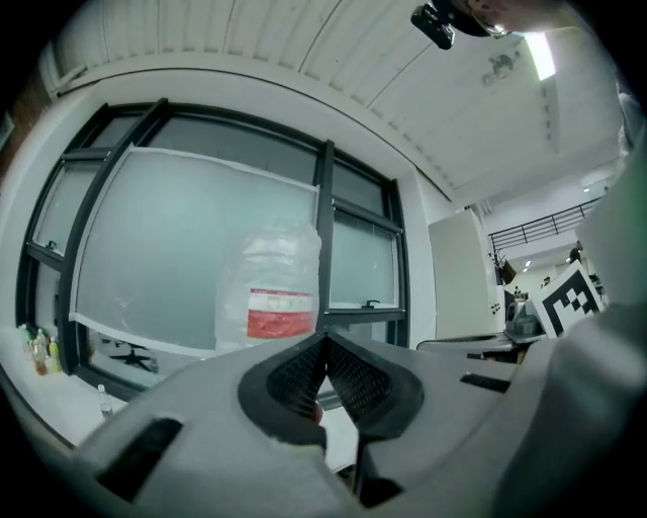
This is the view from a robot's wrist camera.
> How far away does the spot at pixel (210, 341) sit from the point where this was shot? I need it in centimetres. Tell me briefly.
Its depth is about 63.6 cm.
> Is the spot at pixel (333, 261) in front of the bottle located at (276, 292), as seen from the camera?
No.
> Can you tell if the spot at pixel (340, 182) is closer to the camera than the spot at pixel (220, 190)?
No.
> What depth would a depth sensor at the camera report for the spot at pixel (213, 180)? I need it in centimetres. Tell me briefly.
The spot at pixel (213, 180) sits about 77.8 cm away.
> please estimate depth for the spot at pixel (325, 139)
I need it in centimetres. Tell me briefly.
About 118.7 cm.
